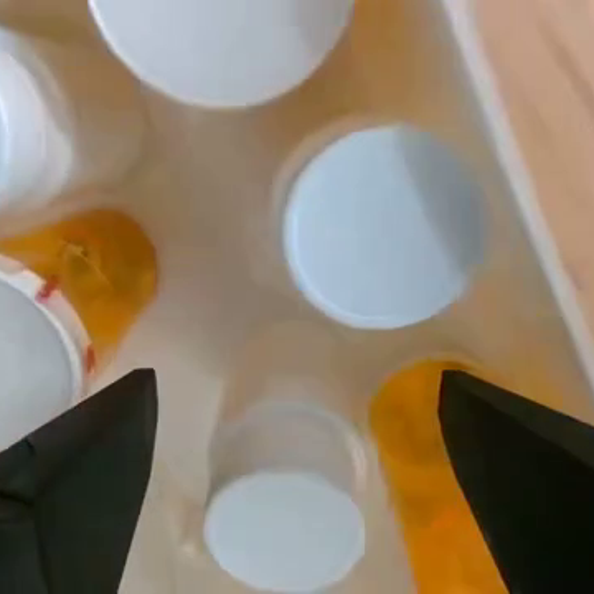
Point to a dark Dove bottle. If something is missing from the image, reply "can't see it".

can't see it

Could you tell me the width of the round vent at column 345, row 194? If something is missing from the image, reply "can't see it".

can't see it

